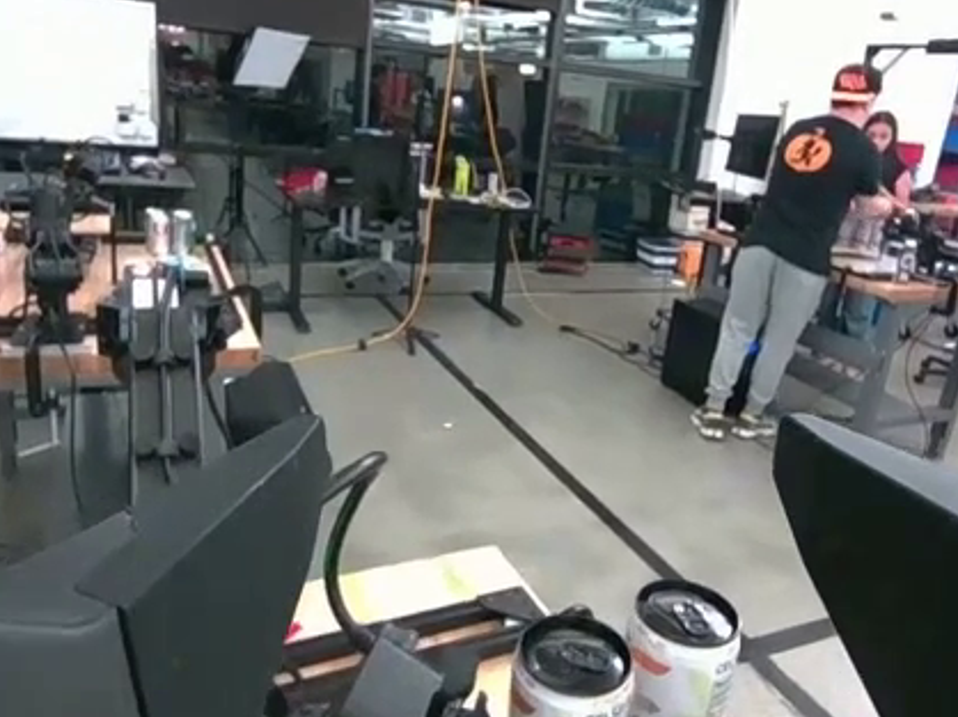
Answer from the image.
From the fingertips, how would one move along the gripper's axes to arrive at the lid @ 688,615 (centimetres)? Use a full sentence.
The move that takes the tool tip to the lid @ 688,615, in its own frame, is 8.8 cm right, 22.0 cm down and 21.4 cm forward.

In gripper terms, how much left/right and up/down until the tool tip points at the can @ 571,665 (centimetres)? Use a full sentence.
The end effector points straight at the can @ 571,665 after shifting 2.3 cm right and 21.1 cm down.

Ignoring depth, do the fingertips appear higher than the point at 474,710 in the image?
Yes.

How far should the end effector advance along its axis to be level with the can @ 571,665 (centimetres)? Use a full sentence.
Moving straight along its axis, the tool tip reaches the level of the can @ 571,665 after 17.1 cm.

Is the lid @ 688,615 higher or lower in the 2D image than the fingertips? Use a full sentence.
The lid @ 688,615 is lower in the 2D image.

